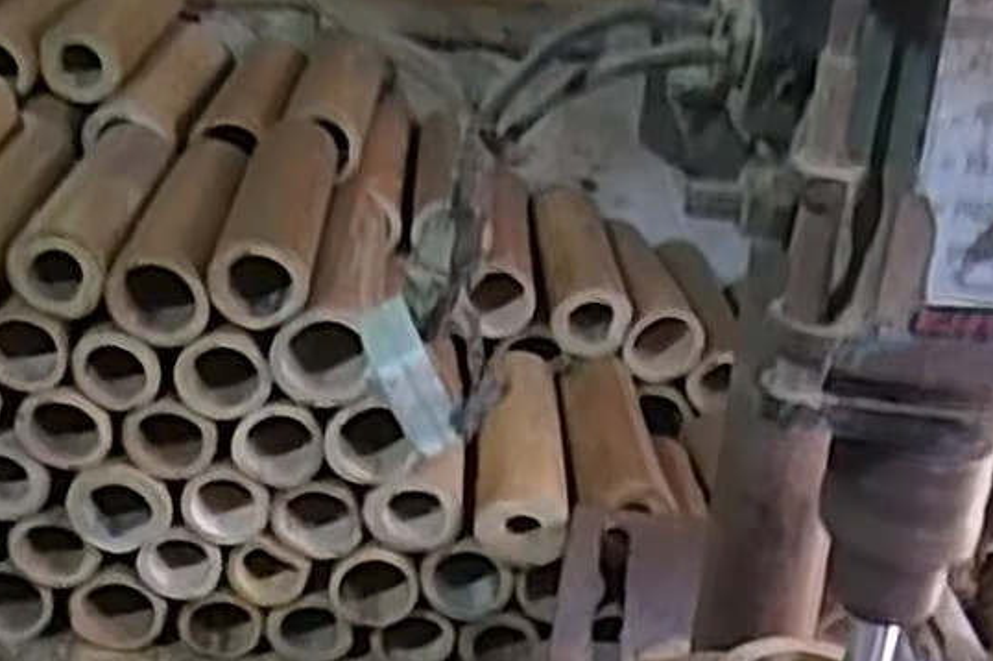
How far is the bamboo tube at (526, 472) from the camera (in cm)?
84.2
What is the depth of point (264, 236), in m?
0.767
